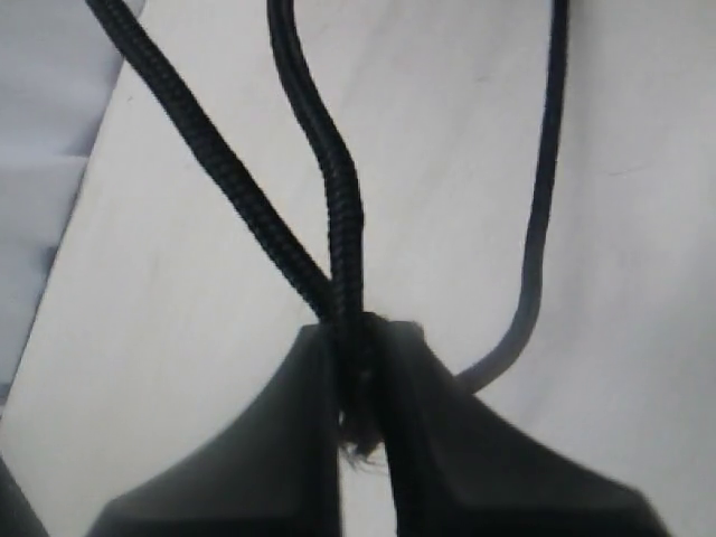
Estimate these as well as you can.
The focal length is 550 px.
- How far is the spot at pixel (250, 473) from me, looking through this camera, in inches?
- approx. 2.5 in
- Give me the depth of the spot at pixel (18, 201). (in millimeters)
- approx. 416 mm
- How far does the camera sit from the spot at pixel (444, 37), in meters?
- approx. 0.278 m
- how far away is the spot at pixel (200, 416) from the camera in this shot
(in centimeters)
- approx. 37.1 cm
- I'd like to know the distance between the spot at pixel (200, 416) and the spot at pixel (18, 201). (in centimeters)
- approx. 21.4 cm
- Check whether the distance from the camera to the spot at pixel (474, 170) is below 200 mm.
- no
